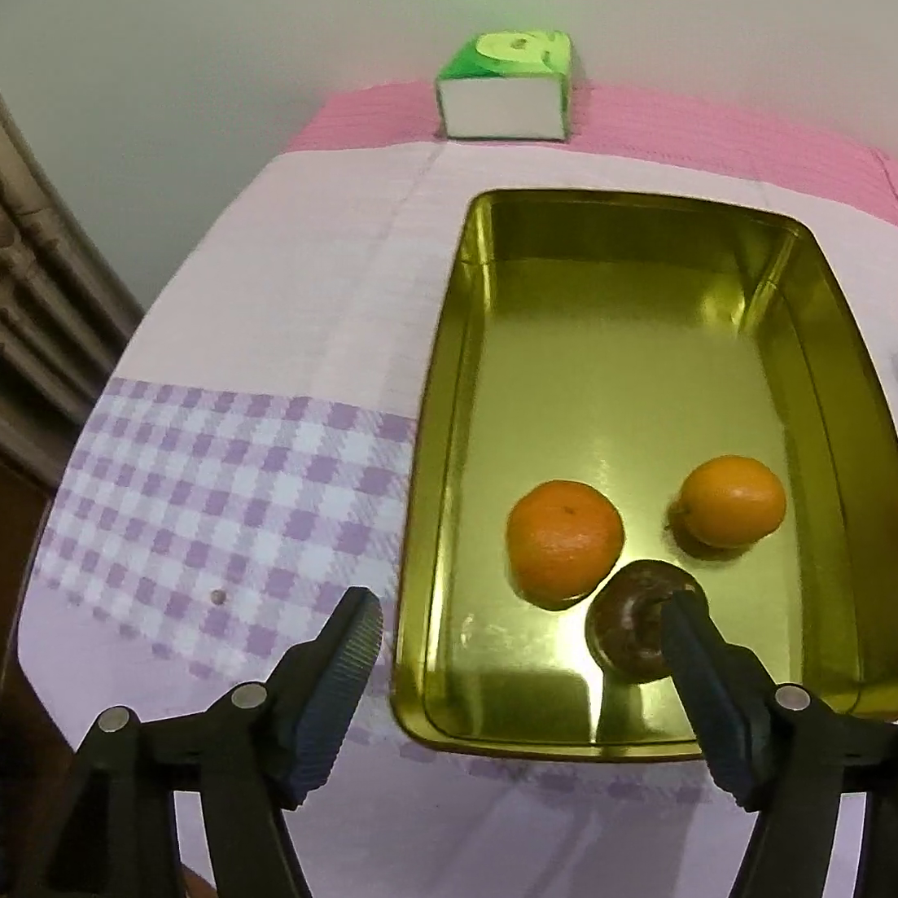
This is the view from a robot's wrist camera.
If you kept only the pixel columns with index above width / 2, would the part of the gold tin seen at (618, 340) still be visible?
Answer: yes
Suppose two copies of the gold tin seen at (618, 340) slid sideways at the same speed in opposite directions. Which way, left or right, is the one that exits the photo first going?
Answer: right
